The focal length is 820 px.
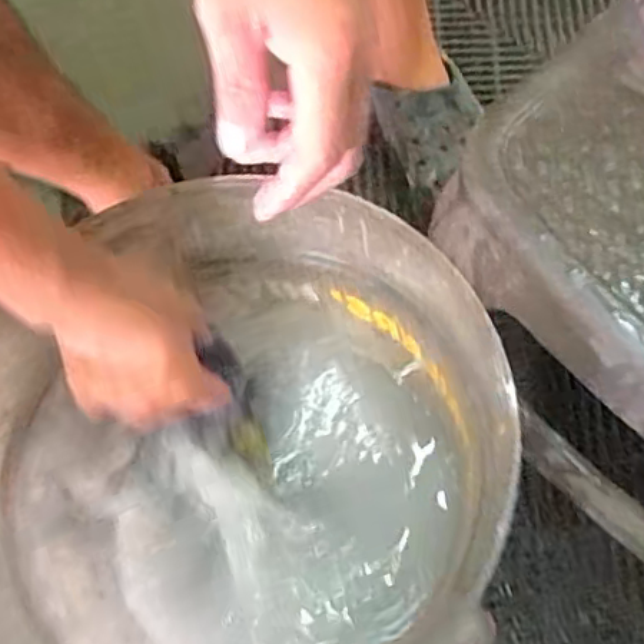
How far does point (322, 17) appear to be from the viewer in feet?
1.08

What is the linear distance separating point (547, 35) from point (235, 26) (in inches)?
26.49

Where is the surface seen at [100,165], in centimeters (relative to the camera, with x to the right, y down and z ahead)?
(-17.3, -12.5, 67.6)

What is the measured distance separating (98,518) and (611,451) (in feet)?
1.42

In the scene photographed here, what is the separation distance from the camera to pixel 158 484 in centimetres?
67.4

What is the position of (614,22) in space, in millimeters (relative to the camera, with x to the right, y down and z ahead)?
(199, -204, 534)

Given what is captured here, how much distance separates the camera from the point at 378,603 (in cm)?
61.5

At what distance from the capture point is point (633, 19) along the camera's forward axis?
521 mm

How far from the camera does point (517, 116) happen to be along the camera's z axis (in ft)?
1.64

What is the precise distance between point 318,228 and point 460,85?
0.36m

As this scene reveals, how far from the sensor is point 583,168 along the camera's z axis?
485 mm

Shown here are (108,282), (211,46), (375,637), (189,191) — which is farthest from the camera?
(375,637)

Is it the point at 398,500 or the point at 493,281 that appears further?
the point at 398,500

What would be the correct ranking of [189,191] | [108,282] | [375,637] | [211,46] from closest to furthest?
1. [211,46]
2. [108,282]
3. [189,191]
4. [375,637]

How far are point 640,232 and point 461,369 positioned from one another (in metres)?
0.14

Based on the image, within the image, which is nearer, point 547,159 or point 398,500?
point 547,159

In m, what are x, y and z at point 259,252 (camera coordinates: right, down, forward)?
(-0.041, -0.047, 0.564)

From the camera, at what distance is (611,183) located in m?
0.48

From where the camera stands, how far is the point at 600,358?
462 mm

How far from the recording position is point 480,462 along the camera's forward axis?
505 mm

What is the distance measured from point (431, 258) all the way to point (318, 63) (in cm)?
16.7

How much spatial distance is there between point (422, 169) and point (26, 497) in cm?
46.0
